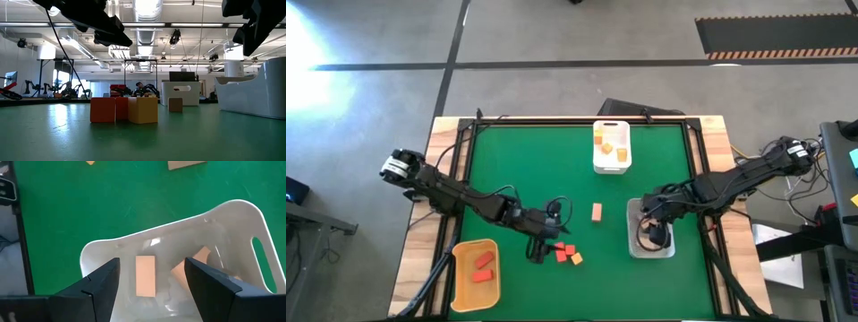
How far away does the spot at pixel (235, 238) sit from the point where this was shot? [m] No need to be exact.
Depth: 0.18 metres.
From the camera's point of view, which is nearer: the spot at pixel (75, 252) or the spot at pixel (218, 182)?
Looks like the spot at pixel (218, 182).
Estimate how far from the lens the spot at pixel (88, 214) is. [m] No need to be exact.
It's about 0.26 metres away.
The spot at pixel (279, 207) — depth? [m] No need to be exact.
About 0.19 metres.
Where along the depth axis is the spot at pixel (253, 215), counting from the camera? [m] No need to be exact.
Looks like 0.13 metres.
distance from camera to the spot at pixel (127, 180)? [m] No need to be exact.
Roughly 0.25 metres.
